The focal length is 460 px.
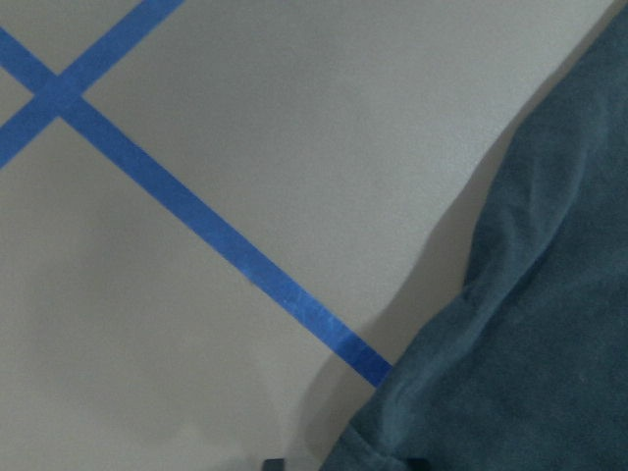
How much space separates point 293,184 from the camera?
16.9cm

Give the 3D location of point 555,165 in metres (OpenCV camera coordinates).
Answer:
(0.096, -0.029, 0.181)

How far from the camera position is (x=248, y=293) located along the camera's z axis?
162 mm

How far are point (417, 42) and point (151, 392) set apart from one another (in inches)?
6.51

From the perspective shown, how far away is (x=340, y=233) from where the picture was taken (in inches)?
6.71

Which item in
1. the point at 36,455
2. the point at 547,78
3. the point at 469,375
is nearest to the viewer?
the point at 36,455

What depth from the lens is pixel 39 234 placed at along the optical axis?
5.95 inches

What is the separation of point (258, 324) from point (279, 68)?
9.5 cm

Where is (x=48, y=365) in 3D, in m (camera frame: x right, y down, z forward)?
(-0.086, 0.041, 0.148)

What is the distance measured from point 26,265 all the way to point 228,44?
0.342 feet

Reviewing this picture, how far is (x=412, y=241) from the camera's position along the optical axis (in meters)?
0.175

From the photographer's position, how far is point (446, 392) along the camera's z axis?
0.168 m

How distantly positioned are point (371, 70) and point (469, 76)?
0.139 feet

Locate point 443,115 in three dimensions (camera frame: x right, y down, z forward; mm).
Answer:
(52, -49, 183)

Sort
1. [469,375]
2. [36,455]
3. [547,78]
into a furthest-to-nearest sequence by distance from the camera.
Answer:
[547,78]
[469,375]
[36,455]

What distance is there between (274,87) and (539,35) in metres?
0.119

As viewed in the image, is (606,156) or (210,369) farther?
(606,156)

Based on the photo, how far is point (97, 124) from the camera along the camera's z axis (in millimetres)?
158

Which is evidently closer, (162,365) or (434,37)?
(162,365)

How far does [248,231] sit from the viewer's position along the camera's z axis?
0.164 m

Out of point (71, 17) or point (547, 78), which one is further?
point (547, 78)

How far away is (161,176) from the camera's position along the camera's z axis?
16.0 cm

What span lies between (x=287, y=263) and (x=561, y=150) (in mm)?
118
